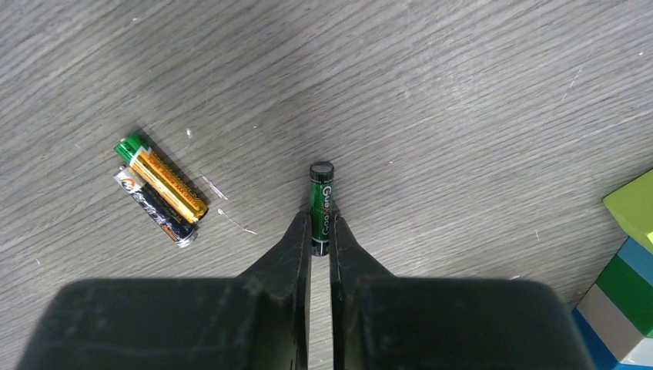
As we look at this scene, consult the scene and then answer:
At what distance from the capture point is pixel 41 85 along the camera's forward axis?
122 millimetres

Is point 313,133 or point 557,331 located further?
point 313,133

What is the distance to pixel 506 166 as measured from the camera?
0.452ft

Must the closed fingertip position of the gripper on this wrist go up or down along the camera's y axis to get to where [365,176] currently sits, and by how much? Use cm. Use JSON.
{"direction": "up", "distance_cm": 2.1}

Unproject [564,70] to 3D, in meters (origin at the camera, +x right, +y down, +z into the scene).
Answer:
(0.085, -0.042, 0.119)

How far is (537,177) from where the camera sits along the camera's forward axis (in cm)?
14.0

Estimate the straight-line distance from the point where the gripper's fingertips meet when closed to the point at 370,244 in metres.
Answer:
0.028

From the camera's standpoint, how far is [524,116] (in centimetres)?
12.7

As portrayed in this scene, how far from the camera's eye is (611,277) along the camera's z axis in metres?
0.161

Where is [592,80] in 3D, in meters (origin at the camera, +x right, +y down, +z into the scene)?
(0.096, -0.039, 0.120)

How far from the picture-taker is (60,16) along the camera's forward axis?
0.111 meters

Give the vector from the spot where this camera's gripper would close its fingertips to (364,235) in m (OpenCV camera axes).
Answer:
(0.020, 0.006, 0.007)

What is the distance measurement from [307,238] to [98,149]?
0.096 m

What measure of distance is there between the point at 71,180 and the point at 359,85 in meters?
0.129

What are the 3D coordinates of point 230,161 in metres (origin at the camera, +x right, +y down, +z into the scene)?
(-0.040, -0.010, 0.138)

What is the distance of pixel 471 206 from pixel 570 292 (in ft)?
0.275

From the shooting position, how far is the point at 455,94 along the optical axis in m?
0.123

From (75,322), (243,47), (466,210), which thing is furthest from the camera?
(466,210)

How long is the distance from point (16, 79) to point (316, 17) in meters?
0.113

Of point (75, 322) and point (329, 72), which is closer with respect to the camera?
point (75, 322)

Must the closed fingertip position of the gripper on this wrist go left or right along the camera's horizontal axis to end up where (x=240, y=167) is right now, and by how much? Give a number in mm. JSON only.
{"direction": "left", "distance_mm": 34}

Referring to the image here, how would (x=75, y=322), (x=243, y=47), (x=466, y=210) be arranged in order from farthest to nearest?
(x=466, y=210) → (x=243, y=47) → (x=75, y=322)

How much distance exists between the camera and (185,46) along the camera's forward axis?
0.379 ft

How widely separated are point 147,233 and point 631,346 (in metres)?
0.226

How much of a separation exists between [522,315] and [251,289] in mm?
27

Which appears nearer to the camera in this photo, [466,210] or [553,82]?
[553,82]

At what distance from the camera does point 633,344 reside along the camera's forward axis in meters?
0.147
